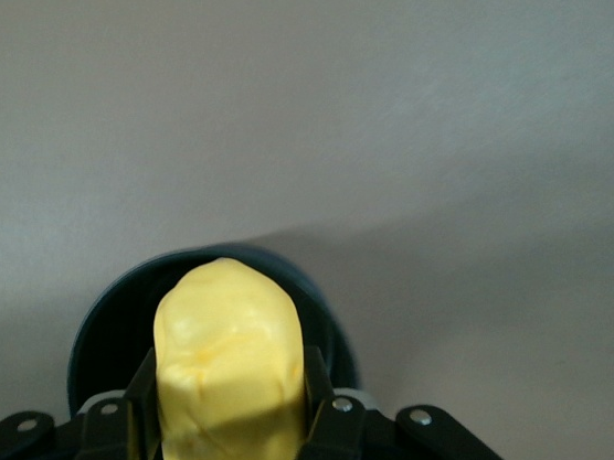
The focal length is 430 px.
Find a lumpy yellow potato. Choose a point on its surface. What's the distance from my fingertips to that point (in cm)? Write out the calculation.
Where the fingertips would meet: pixel (235, 366), depth ≈ 16.4 cm
Lumpy yellow potato: pixel (228, 333), depth ≈ 12.9 cm
Ahead = object depth - fingertip depth = 12.9 - 16.4 = -3.5 cm
Right of the fingertips ≈ 0.0 cm
Down from the fingertips ≈ -2.3 cm
Distance = √(ahead² + right² + down²) = √((-3.5)² + 0.0² + (-2.3)²) = 4.2 cm
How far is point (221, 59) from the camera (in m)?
0.322
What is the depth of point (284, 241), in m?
0.320
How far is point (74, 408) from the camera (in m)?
0.236
